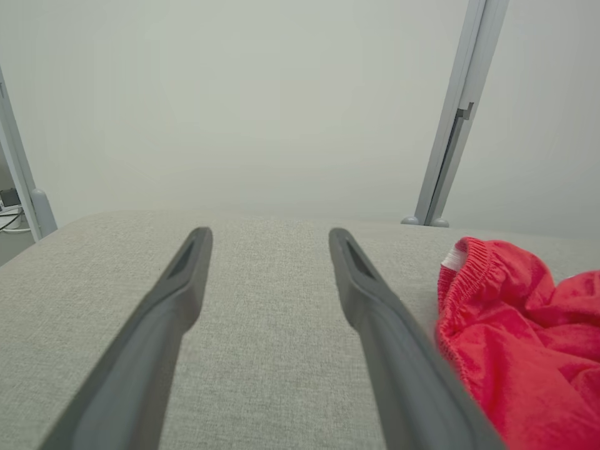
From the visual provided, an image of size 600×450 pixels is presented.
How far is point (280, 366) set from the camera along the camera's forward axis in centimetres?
22.3

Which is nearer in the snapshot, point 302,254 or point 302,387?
point 302,387

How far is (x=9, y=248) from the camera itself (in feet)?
2.946

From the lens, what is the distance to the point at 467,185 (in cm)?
70.6

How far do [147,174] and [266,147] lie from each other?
0.301 m

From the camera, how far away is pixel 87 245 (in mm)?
353

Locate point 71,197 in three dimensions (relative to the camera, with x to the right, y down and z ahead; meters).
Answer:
(-0.601, -0.071, 0.755)

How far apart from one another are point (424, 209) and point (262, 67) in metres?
0.483

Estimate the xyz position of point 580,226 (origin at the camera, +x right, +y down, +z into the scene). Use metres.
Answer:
(0.662, 0.004, 0.742)

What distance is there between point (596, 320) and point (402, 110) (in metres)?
0.498

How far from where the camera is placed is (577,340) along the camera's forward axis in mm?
231

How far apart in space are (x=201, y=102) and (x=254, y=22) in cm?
18.9

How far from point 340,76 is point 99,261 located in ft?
1.737

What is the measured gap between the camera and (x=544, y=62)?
1.901 ft

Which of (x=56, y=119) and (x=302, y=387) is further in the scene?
(x=56, y=119)

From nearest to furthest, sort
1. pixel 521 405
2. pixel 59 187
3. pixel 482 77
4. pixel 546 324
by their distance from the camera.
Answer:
pixel 521 405 → pixel 546 324 → pixel 482 77 → pixel 59 187

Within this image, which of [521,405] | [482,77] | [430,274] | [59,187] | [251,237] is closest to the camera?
[521,405]

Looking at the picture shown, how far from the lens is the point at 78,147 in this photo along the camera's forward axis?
0.688 meters

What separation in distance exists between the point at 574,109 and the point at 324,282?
2.218ft

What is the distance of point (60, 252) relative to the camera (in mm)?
341

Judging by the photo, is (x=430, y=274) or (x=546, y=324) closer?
(x=546, y=324)

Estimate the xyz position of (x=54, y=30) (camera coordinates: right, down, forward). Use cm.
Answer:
(-50.5, -40.2, 56.5)

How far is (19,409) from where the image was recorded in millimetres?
180
